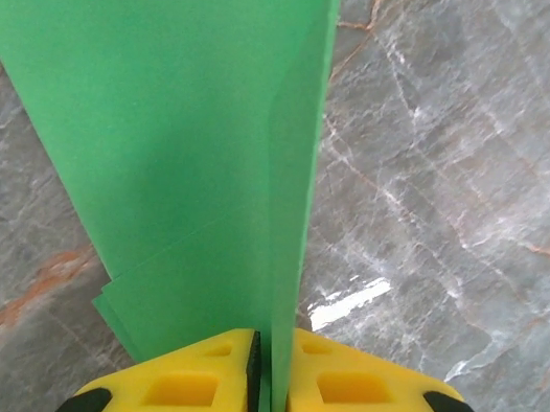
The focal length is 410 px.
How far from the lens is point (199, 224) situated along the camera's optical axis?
0.288 feet

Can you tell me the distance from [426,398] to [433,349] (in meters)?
0.050

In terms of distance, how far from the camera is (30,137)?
0.079 meters

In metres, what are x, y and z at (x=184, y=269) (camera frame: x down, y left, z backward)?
(0.014, 0.019, -0.088)

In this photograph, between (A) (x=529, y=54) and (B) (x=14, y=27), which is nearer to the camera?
(B) (x=14, y=27)

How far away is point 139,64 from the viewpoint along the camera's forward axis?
3.14 inches

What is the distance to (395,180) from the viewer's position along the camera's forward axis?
101mm

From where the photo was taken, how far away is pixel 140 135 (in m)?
0.082

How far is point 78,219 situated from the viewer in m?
0.083

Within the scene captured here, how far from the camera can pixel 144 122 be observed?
8.2cm

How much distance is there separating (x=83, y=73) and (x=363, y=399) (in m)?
0.080

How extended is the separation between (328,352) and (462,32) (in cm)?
8.2

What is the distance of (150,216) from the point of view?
3.34 inches

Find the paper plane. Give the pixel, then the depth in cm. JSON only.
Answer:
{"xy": [172, 99], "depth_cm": 8.3}

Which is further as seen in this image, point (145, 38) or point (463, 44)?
point (463, 44)

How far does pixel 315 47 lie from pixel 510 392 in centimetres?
10.6

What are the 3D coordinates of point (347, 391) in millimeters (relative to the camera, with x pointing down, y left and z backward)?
(32, -13, -73)
